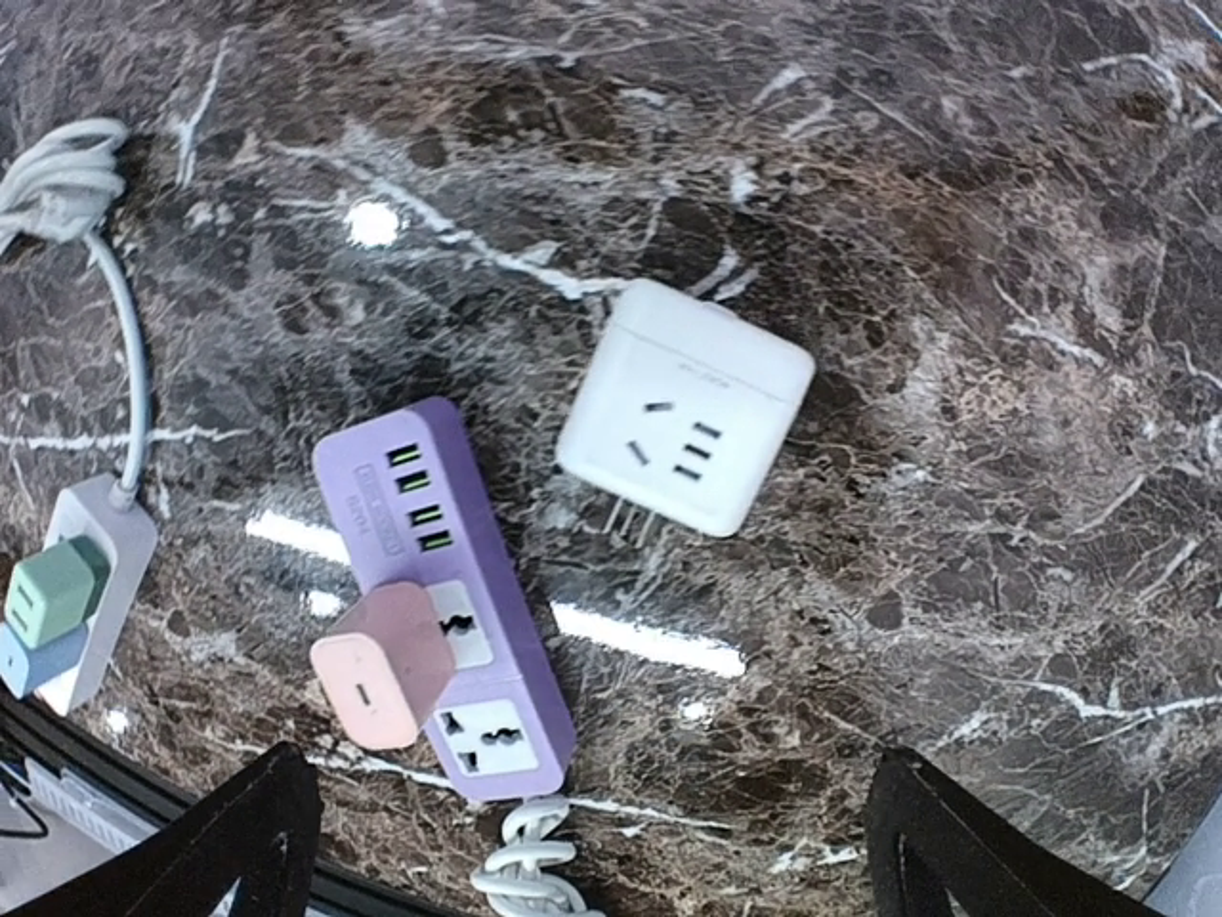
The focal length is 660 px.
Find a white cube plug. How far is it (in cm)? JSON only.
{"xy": [682, 407], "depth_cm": 17.1}
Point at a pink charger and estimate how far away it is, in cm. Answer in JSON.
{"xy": [382, 665], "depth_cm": 18.4}
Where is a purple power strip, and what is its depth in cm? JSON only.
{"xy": [478, 574], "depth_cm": 21.9}
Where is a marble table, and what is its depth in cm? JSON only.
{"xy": [995, 478], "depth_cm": 21.8}
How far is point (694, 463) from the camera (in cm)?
17.4
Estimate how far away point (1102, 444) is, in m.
0.21
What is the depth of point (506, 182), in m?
0.22
